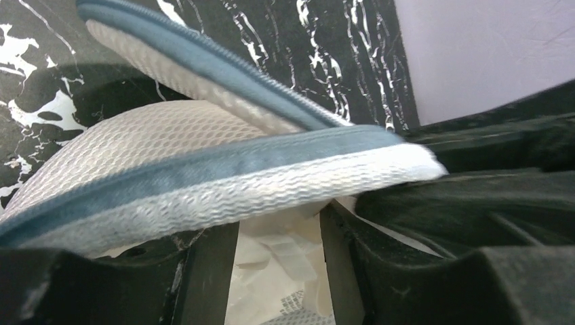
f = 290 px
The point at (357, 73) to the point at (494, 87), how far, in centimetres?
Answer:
25.7 cm
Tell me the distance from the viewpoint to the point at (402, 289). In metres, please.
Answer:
0.048 m
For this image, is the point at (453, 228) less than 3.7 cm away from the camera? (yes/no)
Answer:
No
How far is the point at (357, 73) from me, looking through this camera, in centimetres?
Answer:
38.0 cm
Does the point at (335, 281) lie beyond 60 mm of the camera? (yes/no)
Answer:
Yes
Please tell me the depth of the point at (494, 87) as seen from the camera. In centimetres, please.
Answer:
46.4 cm
